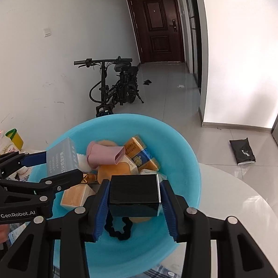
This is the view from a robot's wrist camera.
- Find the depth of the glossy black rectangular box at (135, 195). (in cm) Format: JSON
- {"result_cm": 10.3}
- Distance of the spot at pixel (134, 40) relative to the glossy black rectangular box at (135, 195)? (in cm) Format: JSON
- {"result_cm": 400.3}
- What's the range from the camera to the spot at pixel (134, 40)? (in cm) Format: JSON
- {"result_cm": 311.9}
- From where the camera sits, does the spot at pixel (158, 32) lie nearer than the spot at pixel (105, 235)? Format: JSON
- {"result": false}
